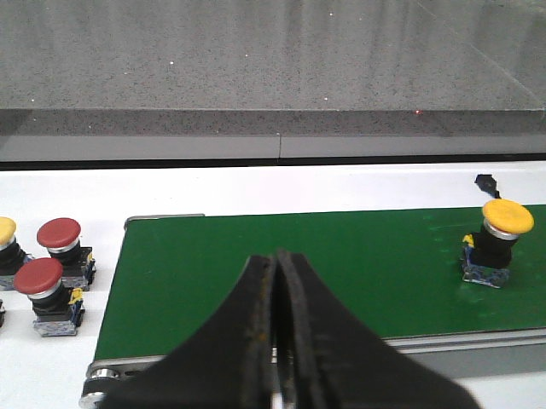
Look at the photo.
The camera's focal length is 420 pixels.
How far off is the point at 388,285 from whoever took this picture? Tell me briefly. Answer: 37.3 cm or so.
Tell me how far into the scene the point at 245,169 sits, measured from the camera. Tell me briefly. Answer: Close to 61.1 cm.
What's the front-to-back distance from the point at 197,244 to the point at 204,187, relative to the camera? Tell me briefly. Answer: 17.5 cm.
